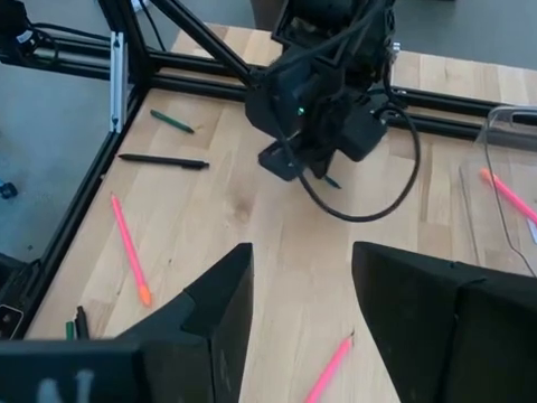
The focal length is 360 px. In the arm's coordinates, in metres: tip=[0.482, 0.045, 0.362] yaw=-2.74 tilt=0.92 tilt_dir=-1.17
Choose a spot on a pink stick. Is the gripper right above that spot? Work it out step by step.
Pink stick: pixel (324, 378)
Where the gripper would land: (286, 380)
Error right in the picture ≈ 0.046 m
Error up in the picture ≈ 0.002 m
Picture right, in the arm's axes = (cos(yaw), sin(yaw)) = (cos(-2.74), sin(-2.74)) = (-0.920, -0.391)
Picture up, in the arm's axes = (-sin(yaw), cos(yaw)) = (0.391, -0.920)
Move = error right × picture right + error up × picture up = 0.046 × (-0.920, -0.391) + 0.002 × (0.391, -0.920) = (-0.042, -0.020) m
Target = tip + move = (0.482, 0.045) + (-0.042, -0.020) = (0.440, 0.025) m
Distance to move = √((-0.042)² + (-0.020)²) = 0.047 m
Lined up (within 0.02 m)? 0.047 ≥ 0.02, so no
